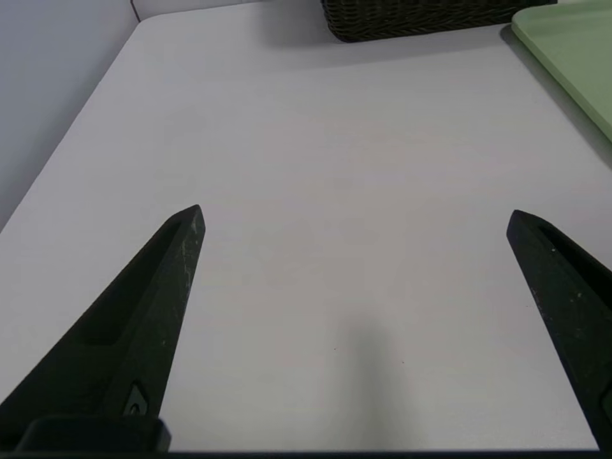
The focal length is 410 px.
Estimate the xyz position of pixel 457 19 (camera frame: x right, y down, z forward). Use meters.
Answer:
(0.153, -0.212, 0.407)

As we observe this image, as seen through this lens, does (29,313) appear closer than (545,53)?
Yes

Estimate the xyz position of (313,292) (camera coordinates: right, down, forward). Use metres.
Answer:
(0.005, 0.034, 0.220)

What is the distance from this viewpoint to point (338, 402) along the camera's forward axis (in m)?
0.179

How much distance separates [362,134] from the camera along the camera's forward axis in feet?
1.026

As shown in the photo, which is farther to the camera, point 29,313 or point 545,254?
point 29,313

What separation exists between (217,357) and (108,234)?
128 millimetres

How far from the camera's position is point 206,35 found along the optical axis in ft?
1.613

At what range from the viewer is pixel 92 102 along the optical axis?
1.342 feet

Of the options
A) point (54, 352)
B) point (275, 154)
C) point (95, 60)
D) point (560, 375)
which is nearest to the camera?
point (54, 352)

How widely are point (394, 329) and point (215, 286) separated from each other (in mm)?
101

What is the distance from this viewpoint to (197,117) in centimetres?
36.4

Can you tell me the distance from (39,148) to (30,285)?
0.160 meters

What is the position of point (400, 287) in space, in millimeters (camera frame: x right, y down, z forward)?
(50, 30, 215)

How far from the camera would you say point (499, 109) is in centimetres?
31.0

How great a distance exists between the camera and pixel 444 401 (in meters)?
0.172

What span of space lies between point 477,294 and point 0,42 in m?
0.392

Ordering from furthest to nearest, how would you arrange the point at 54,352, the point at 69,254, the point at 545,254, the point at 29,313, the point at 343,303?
the point at 69,254, the point at 29,313, the point at 343,303, the point at 545,254, the point at 54,352

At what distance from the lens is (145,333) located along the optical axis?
0.081m

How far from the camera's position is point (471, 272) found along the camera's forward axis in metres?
0.214

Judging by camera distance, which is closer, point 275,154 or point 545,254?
point 545,254

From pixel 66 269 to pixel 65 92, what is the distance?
229 millimetres

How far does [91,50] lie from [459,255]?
444mm
